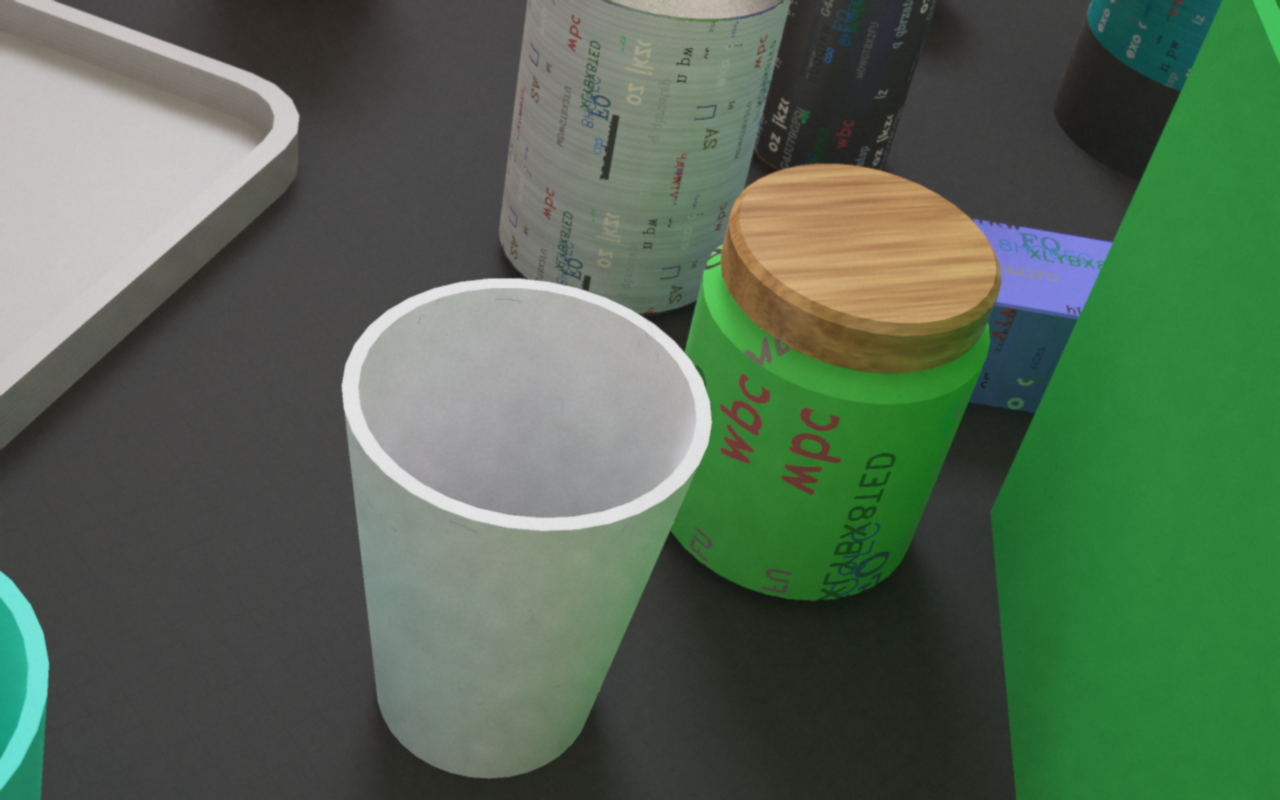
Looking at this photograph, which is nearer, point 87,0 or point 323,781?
point 323,781

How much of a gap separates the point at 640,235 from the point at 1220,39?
0.581ft

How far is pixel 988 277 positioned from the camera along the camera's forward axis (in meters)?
0.360

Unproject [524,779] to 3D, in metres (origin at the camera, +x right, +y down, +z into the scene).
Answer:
(-0.026, 0.086, 0.350)

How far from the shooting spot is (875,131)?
53.6 cm

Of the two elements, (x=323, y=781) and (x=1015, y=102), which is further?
(x=1015, y=102)

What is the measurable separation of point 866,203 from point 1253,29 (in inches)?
3.81

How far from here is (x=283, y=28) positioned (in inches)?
22.56

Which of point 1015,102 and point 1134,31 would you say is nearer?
point 1134,31

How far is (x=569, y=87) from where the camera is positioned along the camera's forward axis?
0.429 metres

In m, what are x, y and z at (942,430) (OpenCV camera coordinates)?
(0.072, 0.007, 0.369)

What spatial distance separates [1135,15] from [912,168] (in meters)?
0.098

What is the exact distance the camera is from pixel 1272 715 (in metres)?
0.248

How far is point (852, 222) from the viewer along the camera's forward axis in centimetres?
36.7

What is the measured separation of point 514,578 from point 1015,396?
23.2 centimetres

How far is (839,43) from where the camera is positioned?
1.673ft

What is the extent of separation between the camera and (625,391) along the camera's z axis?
0.335m
